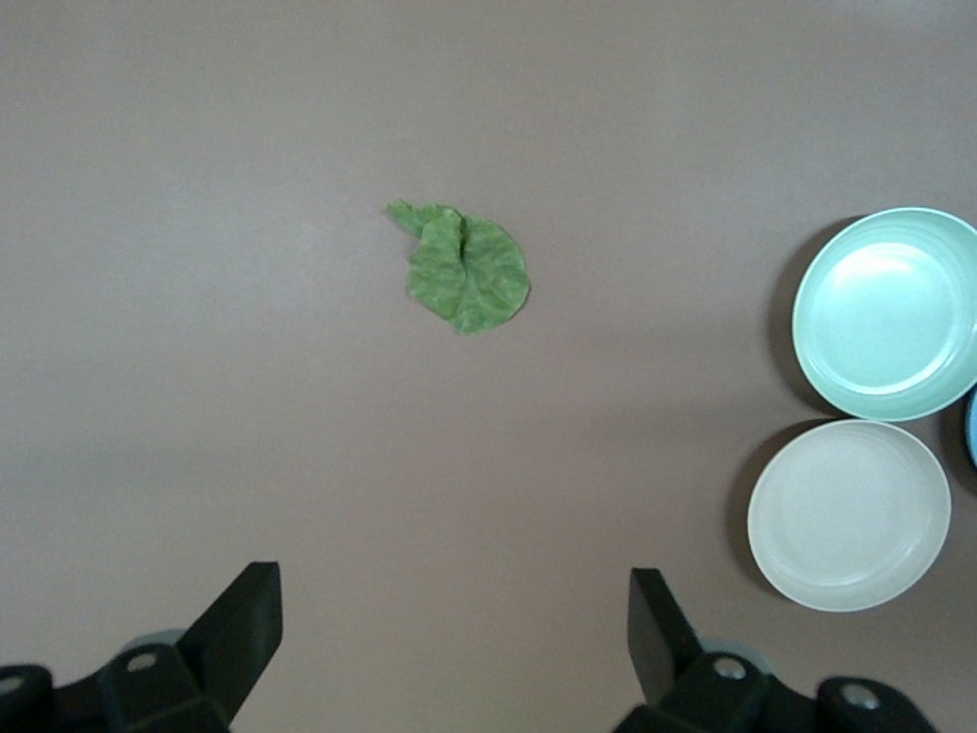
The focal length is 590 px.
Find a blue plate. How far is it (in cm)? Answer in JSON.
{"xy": [887, 297], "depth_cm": 55.7}
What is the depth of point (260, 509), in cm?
59.5
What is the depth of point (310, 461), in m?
0.587
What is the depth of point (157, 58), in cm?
53.0
